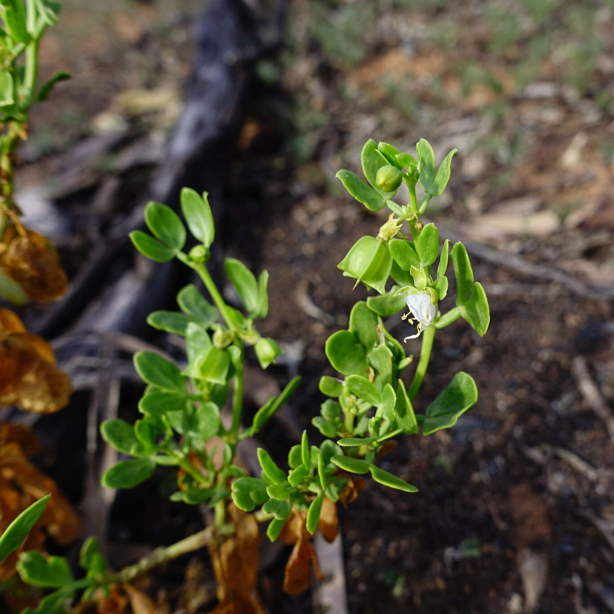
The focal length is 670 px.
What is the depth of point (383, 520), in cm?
28.8
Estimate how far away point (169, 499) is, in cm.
28.9
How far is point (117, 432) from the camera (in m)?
0.186
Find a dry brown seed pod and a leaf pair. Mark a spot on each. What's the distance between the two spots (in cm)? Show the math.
Dry brown seed pod: pixel (34, 267), depth ≈ 20.1 cm
Leaf pair: pixel (175, 226), depth ≈ 19.2 cm
Gap in the image plane ≈ 4.7 cm
Depth gap = 20.1 - 19.2 = 0.9 cm
Distance = √(gap in the image plane² + depth gap²) = √(4.7² + 0.9²) = 4.8 cm
